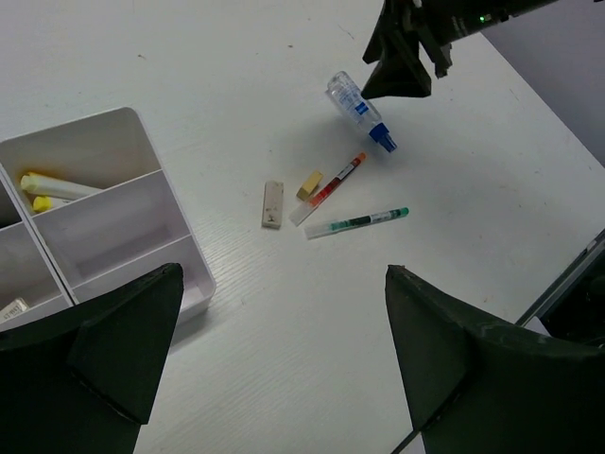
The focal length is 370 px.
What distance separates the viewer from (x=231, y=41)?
19.94 inches

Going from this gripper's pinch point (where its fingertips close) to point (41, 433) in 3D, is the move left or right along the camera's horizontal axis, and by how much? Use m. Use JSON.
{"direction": "left", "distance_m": 0.044}

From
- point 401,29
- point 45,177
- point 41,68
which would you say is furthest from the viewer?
point 41,68

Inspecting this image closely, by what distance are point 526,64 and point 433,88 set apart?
0.255 metres

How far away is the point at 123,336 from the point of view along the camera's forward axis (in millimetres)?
100

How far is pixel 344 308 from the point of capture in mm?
404

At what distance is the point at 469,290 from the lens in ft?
1.499

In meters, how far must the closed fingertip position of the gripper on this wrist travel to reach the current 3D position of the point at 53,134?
0.215

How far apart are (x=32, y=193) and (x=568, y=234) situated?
0.657 metres

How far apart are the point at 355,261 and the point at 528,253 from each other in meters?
0.264

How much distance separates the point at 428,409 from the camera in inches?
3.91

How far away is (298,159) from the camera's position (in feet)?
1.514

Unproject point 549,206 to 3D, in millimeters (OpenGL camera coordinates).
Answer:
(384, 36, -555)

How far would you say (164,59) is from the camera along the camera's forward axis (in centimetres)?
46.4

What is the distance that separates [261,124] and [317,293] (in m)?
0.222

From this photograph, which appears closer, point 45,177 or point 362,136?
point 45,177

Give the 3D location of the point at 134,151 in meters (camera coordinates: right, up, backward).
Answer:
(-0.134, 0.066, -0.308)

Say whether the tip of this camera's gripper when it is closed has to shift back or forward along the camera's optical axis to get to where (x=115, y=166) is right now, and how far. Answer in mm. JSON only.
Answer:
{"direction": "forward", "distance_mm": 166}

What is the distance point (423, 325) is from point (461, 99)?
592mm

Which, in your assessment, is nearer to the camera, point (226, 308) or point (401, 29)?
point (401, 29)

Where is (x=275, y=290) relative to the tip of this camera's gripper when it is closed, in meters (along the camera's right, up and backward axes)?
(-0.015, -0.046, -0.241)

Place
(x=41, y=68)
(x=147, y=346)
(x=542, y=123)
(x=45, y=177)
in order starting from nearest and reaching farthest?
(x=147, y=346) → (x=45, y=177) → (x=41, y=68) → (x=542, y=123)

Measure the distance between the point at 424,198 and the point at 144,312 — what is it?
44.4 centimetres

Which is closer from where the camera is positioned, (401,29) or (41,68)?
(401,29)

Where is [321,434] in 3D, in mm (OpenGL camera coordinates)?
(25, -194, -350)

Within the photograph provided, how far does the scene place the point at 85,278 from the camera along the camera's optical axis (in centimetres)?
34.2

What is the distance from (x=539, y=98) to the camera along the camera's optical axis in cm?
65.6
